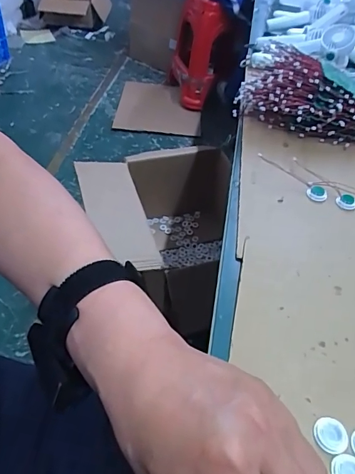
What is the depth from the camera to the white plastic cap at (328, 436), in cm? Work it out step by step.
Opposite edges: (331, 417), (331, 454)
True span across the line of sight ≈ 2.6 cm
Span in the image = 454 - 417 = 37 px
Focal length ≈ 400 px
Distance from the camera = focal length · true span / span in the image = 400 · 2.6 / 37 = 28.1 cm
